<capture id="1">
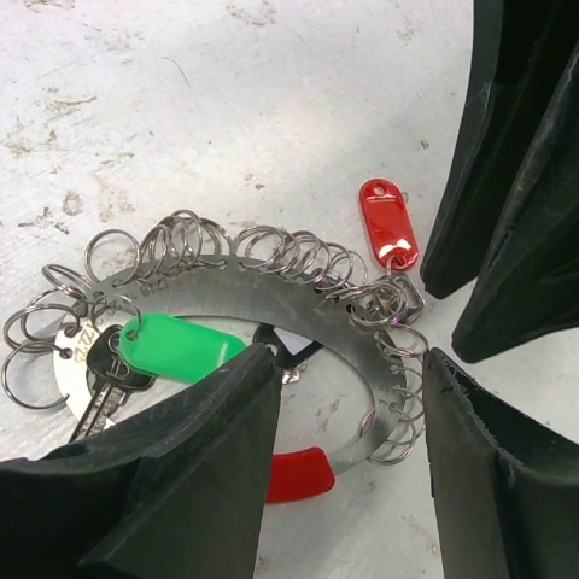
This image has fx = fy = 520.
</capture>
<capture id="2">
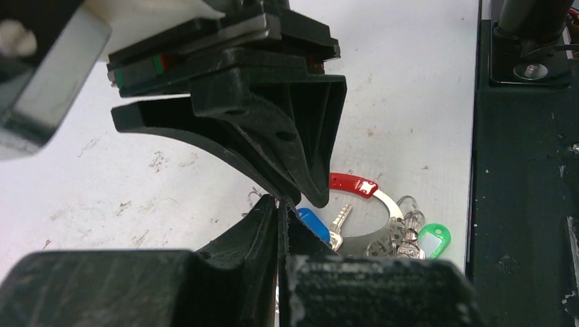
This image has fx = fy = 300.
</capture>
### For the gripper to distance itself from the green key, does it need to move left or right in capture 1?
right

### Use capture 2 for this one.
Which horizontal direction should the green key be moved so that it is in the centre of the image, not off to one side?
left

